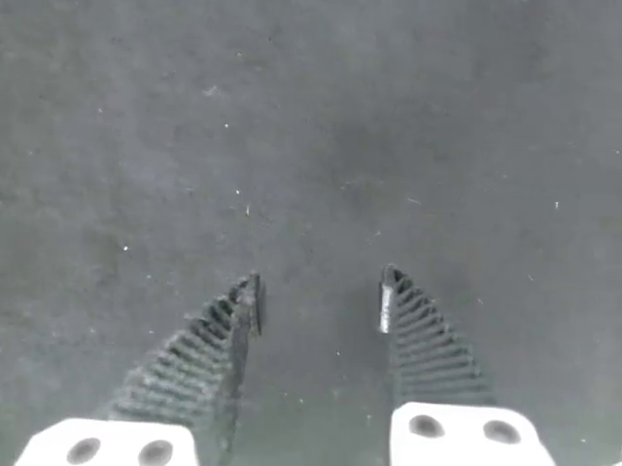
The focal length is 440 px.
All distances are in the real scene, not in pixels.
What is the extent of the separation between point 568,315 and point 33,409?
22.5cm

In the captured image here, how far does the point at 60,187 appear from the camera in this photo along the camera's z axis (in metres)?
0.159

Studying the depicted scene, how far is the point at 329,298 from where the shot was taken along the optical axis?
17.9 centimetres

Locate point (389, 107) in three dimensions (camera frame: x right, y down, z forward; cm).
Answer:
(3.2, -4.6, 16.6)

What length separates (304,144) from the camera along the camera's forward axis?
0.544 feet

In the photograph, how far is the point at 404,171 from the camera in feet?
0.565

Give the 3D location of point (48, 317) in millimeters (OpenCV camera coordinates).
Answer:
(-98, 34, 168)

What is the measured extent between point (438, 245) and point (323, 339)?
0.061 meters

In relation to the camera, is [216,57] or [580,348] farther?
[580,348]

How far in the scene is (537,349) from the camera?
7.64 inches

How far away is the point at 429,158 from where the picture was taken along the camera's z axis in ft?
0.564

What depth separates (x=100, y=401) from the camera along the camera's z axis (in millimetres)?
178

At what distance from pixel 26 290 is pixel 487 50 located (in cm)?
19.4

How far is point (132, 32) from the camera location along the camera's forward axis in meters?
0.152

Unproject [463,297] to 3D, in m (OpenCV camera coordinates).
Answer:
(0.066, 0.029, 0.185)

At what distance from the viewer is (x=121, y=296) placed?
0.558 feet

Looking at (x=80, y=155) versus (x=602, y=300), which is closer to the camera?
(x=80, y=155)

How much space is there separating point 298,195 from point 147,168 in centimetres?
5.7

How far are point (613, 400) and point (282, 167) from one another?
0.188m

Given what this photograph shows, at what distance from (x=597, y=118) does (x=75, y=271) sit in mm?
210
